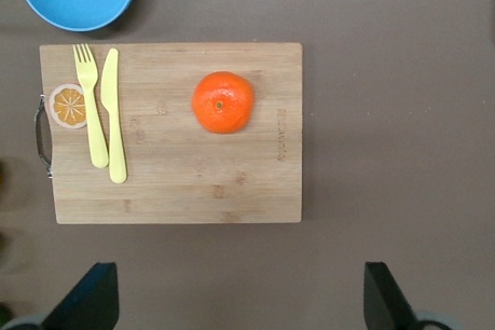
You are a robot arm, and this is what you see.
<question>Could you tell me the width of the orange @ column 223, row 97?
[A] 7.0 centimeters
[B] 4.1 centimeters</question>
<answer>[A]</answer>
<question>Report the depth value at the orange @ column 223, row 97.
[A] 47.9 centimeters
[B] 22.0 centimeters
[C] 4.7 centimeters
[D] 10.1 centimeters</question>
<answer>[A]</answer>
